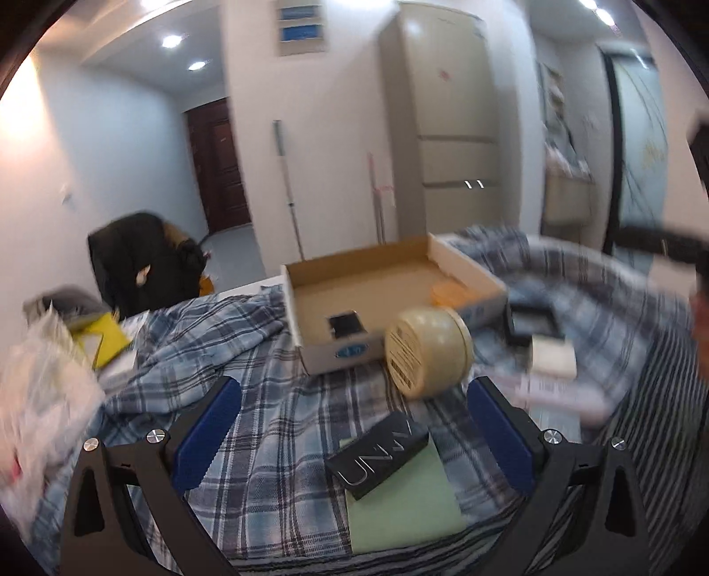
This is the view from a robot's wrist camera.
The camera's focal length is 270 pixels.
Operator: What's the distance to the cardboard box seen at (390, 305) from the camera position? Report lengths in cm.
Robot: 34.3
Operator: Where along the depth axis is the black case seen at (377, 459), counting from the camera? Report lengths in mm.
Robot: 155
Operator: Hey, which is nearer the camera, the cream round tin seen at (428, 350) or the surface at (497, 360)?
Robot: cream round tin seen at (428, 350)
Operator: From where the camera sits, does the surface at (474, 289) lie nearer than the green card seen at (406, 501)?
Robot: No
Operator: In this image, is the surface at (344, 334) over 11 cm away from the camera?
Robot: Yes
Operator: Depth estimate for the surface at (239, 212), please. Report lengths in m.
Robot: 3.898
